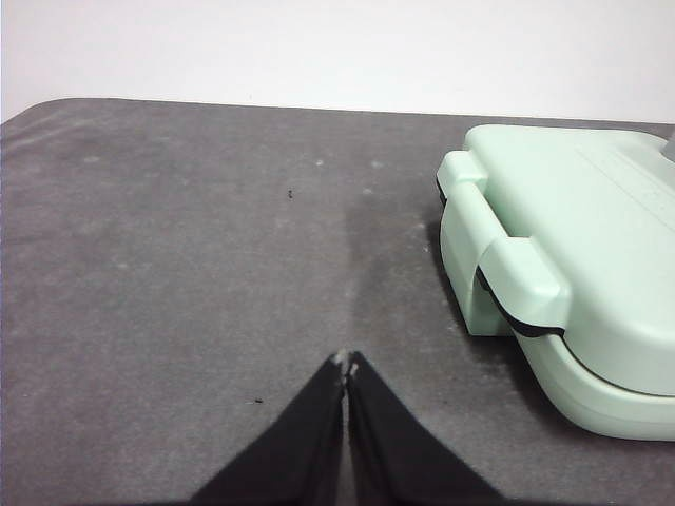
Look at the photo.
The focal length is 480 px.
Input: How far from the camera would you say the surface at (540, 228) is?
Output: Approximately 25 cm.
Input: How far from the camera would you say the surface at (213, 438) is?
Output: Approximately 23 cm.
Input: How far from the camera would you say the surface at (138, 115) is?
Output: Approximately 62 cm.
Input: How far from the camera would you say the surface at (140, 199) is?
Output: Approximately 43 cm.
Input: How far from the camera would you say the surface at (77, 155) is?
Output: Approximately 50 cm.
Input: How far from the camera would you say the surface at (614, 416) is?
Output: Approximately 21 cm.
